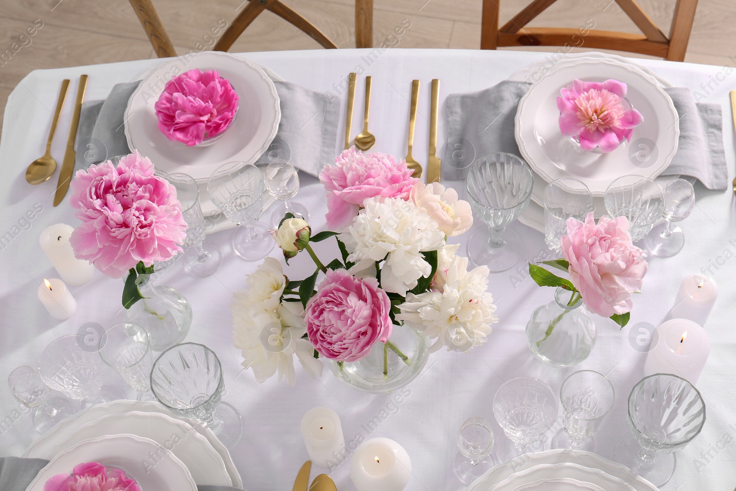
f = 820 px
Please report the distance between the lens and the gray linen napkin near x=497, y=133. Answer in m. The gray linen napkin near x=497, y=133 sits about 1.255 m away.
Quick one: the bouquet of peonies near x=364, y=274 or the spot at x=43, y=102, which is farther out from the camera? The spot at x=43, y=102 lies farther out.
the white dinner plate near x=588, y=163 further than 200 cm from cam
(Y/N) N
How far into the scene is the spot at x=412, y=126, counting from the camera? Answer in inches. Maybe 51.1 in.
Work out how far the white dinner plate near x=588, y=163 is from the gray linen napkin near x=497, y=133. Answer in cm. I get 14.3 cm.
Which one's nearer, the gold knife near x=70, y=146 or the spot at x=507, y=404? The nearer one is the spot at x=507, y=404.
